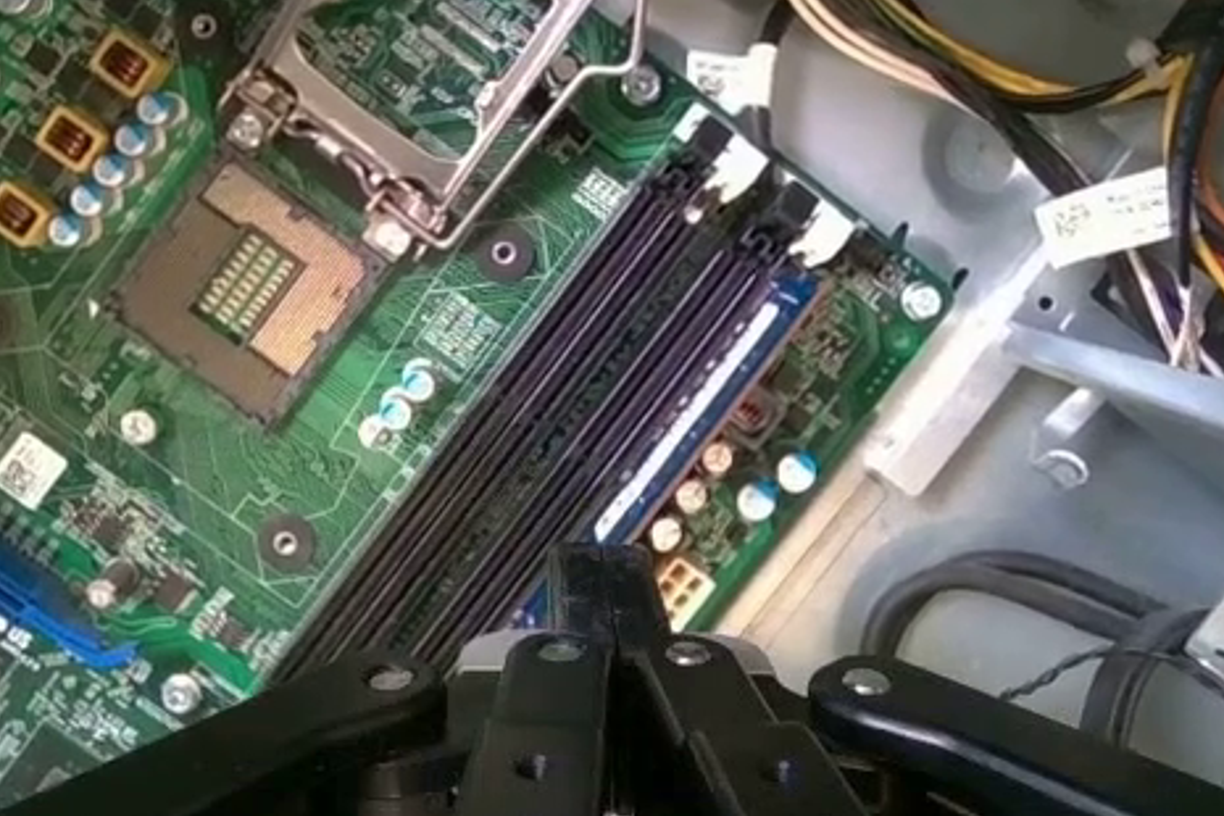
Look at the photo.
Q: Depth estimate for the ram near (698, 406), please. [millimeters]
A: The camera is 188 mm from the ram near (698, 406).
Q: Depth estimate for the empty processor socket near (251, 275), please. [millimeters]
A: The camera is 211 mm from the empty processor socket near (251, 275).
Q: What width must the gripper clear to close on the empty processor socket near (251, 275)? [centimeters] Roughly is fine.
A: 4 cm or so.
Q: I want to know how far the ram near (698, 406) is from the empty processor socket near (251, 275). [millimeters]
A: Close to 93 mm.
